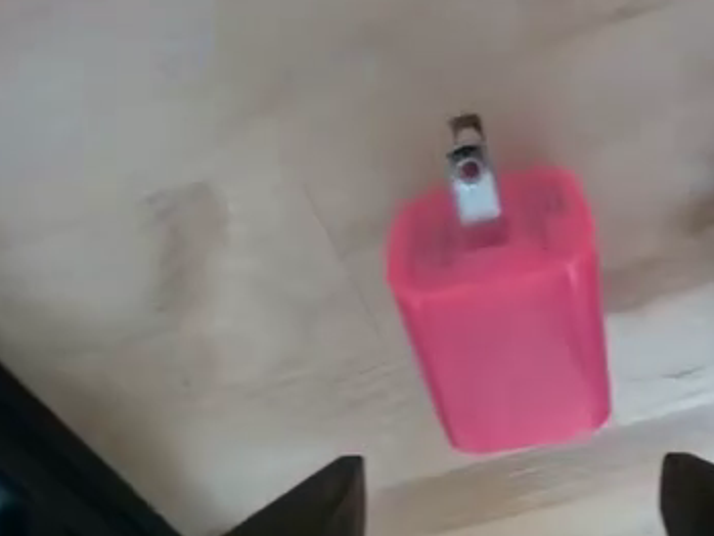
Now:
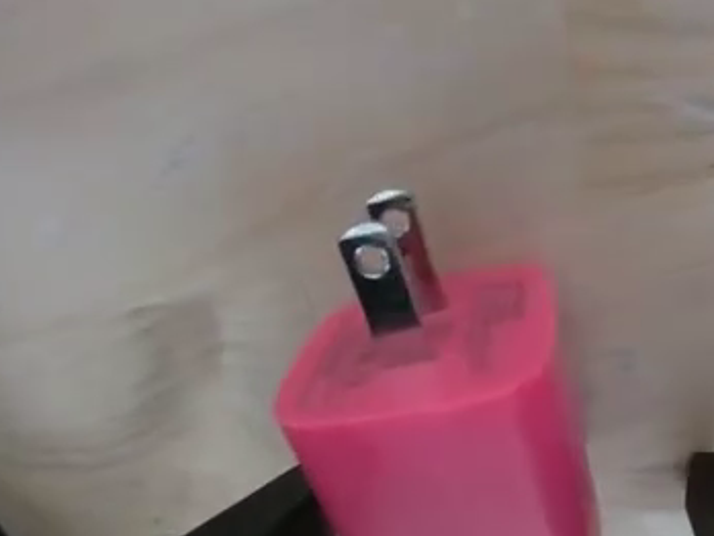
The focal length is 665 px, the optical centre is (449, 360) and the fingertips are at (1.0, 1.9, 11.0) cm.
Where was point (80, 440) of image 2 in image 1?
[109, 321]
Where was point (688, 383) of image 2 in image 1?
[624, 202]
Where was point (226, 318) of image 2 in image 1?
[226, 195]
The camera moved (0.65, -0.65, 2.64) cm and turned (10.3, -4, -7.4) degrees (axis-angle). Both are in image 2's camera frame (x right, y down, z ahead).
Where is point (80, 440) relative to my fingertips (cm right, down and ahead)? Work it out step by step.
Match in image 1: (109, 321)
Lens distortion: small
Without the rotation = (109, 321) rotated by (-10.3, 4, 7.4) degrees = (166, 401)
Shift in x = 166 - 80 = 86 px
Pixels from centre = 166 - 449 = -283 px
Depth = (focal length · move right - pixels from centre · move ahead) / shift = (665 · 0.65 - (-283) · 2.64) / 86 = (432.25 - (-747.12)) / 86 = 1179.37 / 86 = 13.7 cm
Right of the camera = (x - centre x) · depth / focal length = (80 - 449) · 13.7 / 665 = -7.6 cm
Down from the camera = (y - centre y) · depth / focal length = (440 - 360) · 13.7 / 665 = 1.6 cm
Offset = (right, down, depth) - fingertips = (-7.6, 1.6, 13.7) - (1.0, 1.9, 11.0) = (-8.6, -0.3, 2.7) cm
Between the fingers? no
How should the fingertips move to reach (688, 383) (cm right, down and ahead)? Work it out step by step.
Match in image 1: (624, 202)
Lens distortion: small
Without the rotation = (624, 202) rotated by (-10.3, 4, 7.4) degrees = (681, 349)
Shift in y = 349 - 383 = -34 px
Pixels from centre = 349 - 360 = -11 px
Depth = (focal length · move down - pixels from centre · move ahead) / shift = (665 · (-0.65) - (-11) · 2.64) / (-34) = (-432.25 - (-29.04)) / (-34) = -403.21 / (-34) = 11.9 cm
Right of the camera = (x - centre x) · depth / focal length = (688 - 449) · 11.9 / 665 = 4.3 cm
Down from the camera = (y - centre y) · depth / focal length = (383 - 360) · 11.9 / 665 = 0.4 cm
Offset = (right, down, depth) - fingertips = (4.3, 0.4, 11.9) - (1.0, 1.9, 11.0) = (3.3, -1.5, 0.9) cm
Between the fingers? maybe
